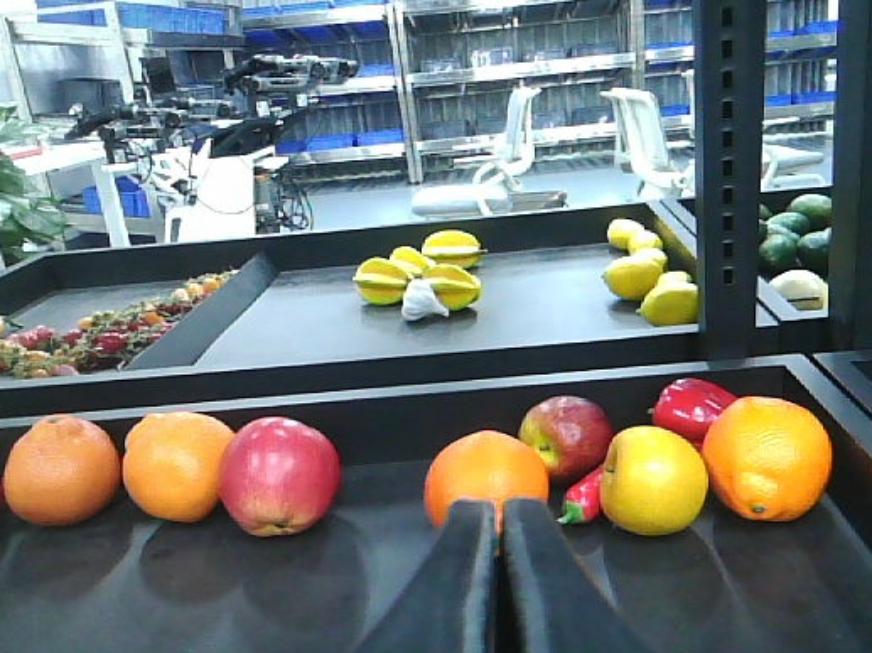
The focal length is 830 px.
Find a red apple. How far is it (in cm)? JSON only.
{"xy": [280, 478], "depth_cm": 65.3}
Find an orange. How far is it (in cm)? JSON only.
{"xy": [766, 449], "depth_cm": 61.6}
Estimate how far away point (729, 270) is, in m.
0.783
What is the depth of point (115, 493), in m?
0.790
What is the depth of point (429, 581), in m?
0.092
